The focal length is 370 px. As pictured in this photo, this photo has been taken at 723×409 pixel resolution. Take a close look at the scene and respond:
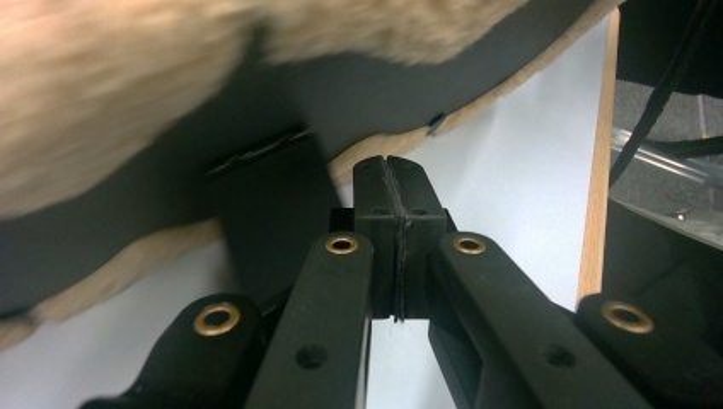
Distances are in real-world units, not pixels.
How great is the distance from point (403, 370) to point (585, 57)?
0.803 feet

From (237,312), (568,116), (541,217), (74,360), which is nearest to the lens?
(237,312)

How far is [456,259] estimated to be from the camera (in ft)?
0.23

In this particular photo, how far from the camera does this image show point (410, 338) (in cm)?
13.9

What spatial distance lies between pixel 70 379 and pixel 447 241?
13.4 centimetres

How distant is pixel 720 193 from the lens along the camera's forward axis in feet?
3.29

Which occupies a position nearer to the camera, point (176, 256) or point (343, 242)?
point (343, 242)

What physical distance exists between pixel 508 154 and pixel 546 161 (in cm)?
2.0

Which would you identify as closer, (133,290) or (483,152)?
(133,290)

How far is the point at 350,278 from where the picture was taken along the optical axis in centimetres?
6.7

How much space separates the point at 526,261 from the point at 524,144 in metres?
0.07

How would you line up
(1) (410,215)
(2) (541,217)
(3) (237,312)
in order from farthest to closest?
(2) (541,217), (1) (410,215), (3) (237,312)

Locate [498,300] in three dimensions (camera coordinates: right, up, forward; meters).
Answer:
(0.023, -0.016, 0.060)

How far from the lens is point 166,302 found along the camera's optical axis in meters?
0.14

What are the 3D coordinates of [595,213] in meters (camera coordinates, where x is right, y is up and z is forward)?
(0.119, -0.005, 0.184)

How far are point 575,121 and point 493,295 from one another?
0.20m

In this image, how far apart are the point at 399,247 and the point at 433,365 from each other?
0.237 feet

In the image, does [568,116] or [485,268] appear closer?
[485,268]

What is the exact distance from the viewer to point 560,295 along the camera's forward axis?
0.509 feet

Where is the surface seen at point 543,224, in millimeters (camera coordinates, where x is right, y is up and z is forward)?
(87, -10, 174)

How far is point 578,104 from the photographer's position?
224mm

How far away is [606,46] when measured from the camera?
262mm

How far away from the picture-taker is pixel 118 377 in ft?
0.41
